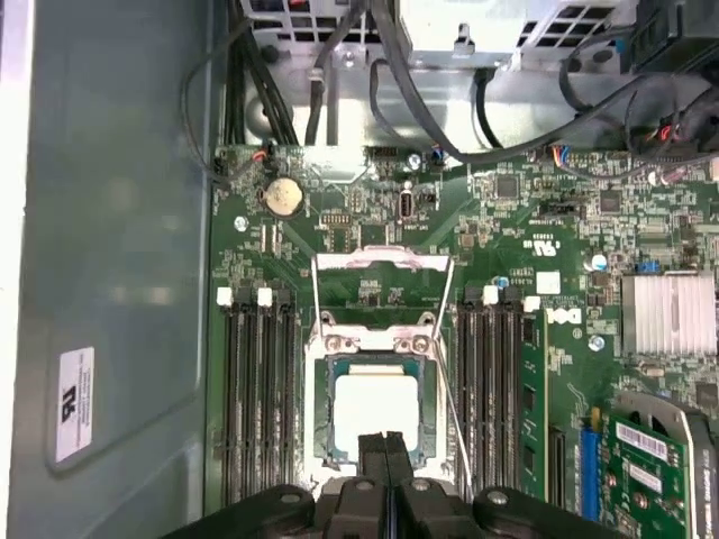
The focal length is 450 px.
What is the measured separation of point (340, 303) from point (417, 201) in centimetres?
7.0

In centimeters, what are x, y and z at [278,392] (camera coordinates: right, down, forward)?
(-4.2, 6.3, 23.7)

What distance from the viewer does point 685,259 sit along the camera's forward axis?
24.5 centimetres

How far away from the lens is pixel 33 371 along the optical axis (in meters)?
0.109

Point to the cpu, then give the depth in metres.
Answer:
(376,410), 0.230 metres

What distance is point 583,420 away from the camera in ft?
0.786

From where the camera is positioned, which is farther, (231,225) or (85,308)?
(231,225)

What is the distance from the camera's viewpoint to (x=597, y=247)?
0.245 m

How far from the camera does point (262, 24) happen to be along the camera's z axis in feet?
0.779

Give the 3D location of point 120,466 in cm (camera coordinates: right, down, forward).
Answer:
(-8.3, 6.8, 15.5)

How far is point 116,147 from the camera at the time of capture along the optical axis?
146 mm

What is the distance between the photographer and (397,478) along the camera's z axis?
0.119m

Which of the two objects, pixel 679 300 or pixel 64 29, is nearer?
pixel 64 29

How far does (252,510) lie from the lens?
97mm

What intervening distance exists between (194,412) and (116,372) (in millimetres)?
84

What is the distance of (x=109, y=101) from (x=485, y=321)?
7.62 inches

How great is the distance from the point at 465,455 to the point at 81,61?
0.234 meters

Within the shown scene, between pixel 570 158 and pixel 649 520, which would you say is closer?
pixel 649 520
